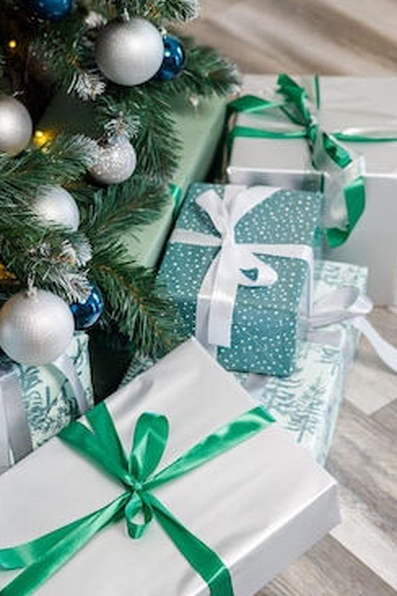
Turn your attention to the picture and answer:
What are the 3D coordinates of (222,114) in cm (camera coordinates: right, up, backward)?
(3, 27, -173)

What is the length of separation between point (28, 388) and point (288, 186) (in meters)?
0.52

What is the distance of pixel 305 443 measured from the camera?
1409mm

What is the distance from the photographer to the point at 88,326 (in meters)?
1.37

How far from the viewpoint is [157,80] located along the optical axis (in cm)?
152

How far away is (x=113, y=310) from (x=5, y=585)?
346mm

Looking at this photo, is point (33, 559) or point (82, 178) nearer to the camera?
point (33, 559)

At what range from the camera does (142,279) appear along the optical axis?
140 centimetres

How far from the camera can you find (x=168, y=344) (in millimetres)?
1414

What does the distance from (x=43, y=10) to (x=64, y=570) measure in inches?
24.6

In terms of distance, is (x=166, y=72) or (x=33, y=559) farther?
(x=166, y=72)

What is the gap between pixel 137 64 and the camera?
1388mm

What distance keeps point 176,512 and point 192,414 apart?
122 millimetres

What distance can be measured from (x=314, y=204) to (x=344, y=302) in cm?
13

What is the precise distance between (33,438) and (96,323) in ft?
0.52

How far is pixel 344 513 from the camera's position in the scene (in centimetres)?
149

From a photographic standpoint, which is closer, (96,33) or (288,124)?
(96,33)

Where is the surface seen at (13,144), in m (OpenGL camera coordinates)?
(-0.22, 0.18, -1.39)

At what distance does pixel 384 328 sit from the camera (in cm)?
174

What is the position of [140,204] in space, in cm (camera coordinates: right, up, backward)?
(-7, 12, -150)

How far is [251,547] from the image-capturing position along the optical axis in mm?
1259
